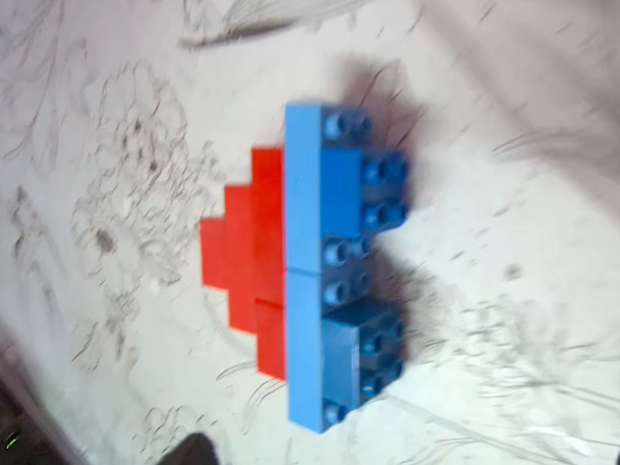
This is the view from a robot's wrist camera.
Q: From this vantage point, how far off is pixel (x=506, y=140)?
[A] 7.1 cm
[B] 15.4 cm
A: B
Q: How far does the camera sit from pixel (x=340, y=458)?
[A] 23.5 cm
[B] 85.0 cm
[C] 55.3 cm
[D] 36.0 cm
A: A
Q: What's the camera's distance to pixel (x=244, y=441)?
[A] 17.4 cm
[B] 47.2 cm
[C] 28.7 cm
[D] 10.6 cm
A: C
